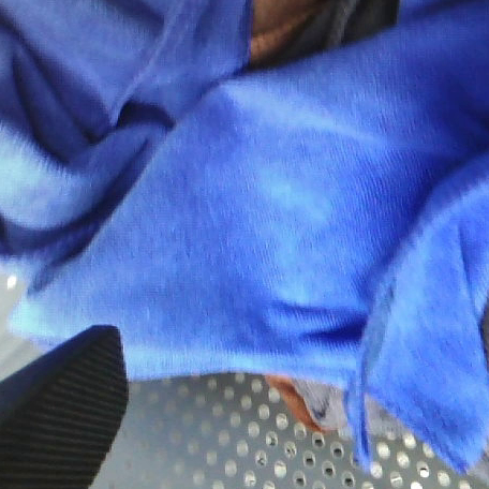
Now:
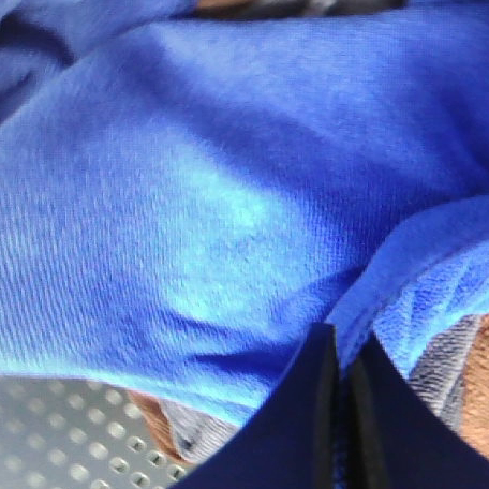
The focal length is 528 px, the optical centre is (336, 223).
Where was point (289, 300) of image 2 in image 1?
[368, 276]
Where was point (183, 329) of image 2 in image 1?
[293, 313]
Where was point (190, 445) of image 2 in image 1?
[322, 415]
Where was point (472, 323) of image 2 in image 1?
out of view
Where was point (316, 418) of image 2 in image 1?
on the gripper
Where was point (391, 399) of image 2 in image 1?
on the gripper
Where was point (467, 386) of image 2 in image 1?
out of view
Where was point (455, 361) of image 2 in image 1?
out of view
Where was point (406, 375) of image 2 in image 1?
[476, 319]
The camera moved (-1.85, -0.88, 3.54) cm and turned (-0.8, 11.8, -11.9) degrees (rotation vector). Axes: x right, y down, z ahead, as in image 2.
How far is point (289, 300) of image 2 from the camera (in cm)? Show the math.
Match in image 1: (368, 276)
Lens distortion: small
Corrected for the turn = (368, 276) rotated by (0.8, -11.8, 11.9) degrees = (248, 263)
Parallax in x = 248 - 289 = -41 px
Pixels from centre = 248 - 336 = -88 px
Depth = (focal length * move right - pixels from centre * move ahead) / parallax = (528 * (-1.85) - (-88) * 3.54) / (-41) = (-976.8 - (-311.52)) / (-41) = -665.28 / (-41) = 16.2 cm
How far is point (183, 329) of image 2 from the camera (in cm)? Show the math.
Match in image 1: (293, 313)
Lens distortion: small
Corrected for the turn = (293, 313) rotated by (0.8, -11.8, 11.9) degrees = (163, 286)
Parallax in y = 286 - 329 = -43 px
Pixels from centre = 286 - 223 = 63 px
Depth = (focal length * move down - pixels from centre * move ahead) / parallax = (528 * (-0.88) - 63 * 3.54) / (-43) = (-464.64 - 223.02) / (-43) = -687.66 / (-43) = 16.0 cm
